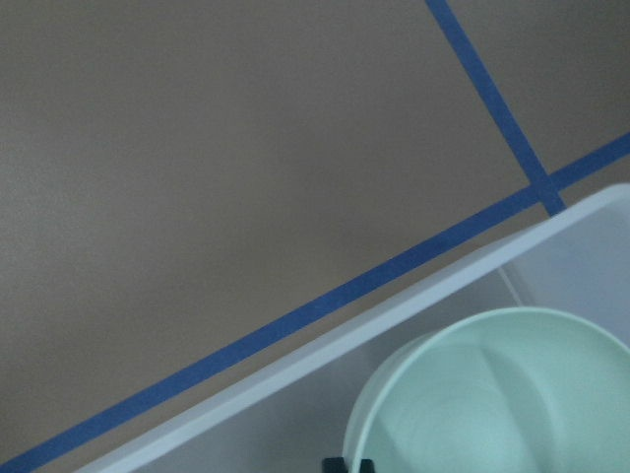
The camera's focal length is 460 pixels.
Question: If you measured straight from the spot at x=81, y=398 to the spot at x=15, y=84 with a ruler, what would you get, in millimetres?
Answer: Somewhere around 166 millimetres.

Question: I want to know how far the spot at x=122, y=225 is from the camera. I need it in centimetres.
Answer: About 23.2 centimetres.

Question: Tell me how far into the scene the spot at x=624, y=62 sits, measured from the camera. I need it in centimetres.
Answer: The spot at x=624, y=62 sits about 24.0 centimetres away.

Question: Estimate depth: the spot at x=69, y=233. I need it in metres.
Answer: Roughly 0.231 metres.

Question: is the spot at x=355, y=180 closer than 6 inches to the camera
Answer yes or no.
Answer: no

